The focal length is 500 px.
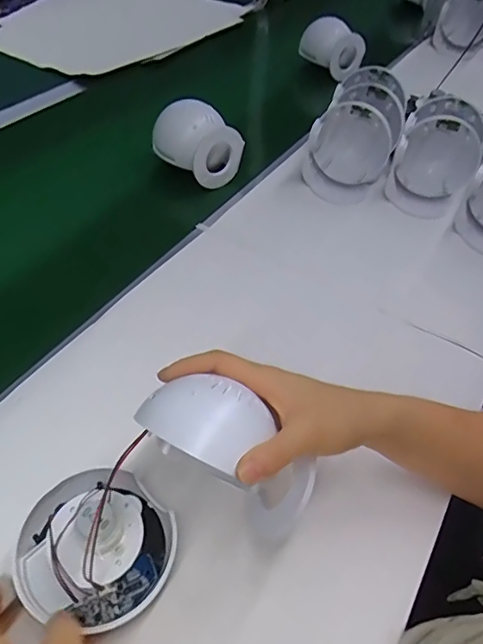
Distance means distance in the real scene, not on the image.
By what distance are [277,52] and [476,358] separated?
1118mm

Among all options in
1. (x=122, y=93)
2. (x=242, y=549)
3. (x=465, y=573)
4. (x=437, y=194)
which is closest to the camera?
(x=242, y=549)

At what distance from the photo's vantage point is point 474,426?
38.2 centimetres

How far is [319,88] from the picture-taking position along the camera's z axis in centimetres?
102.6

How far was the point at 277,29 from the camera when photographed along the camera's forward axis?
4.220 ft

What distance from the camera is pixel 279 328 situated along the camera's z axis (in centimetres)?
69.1

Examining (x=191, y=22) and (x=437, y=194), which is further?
(x=191, y=22)

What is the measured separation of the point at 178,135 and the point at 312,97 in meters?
0.490

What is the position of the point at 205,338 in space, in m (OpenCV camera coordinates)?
(-0.053, 0.025, 0.737)

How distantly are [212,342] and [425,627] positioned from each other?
1.422ft

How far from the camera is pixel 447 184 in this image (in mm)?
703

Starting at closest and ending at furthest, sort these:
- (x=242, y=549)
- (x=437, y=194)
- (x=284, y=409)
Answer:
(x=284, y=409) < (x=242, y=549) < (x=437, y=194)

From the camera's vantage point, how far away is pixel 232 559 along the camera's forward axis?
1.448 ft

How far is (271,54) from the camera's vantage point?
4.395 feet

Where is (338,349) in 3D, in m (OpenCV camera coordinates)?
(0.128, 0.036, 0.656)

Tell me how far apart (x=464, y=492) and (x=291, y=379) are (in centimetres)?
17.2

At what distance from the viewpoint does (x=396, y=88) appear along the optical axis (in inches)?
27.68

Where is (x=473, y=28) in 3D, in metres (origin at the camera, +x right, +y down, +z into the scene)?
(0.474, -0.599, 1.019)

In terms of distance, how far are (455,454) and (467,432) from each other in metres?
0.019

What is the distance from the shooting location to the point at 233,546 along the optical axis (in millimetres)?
445

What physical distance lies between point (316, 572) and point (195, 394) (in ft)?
0.734

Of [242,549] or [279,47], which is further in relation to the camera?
[279,47]

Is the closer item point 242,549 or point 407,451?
point 407,451
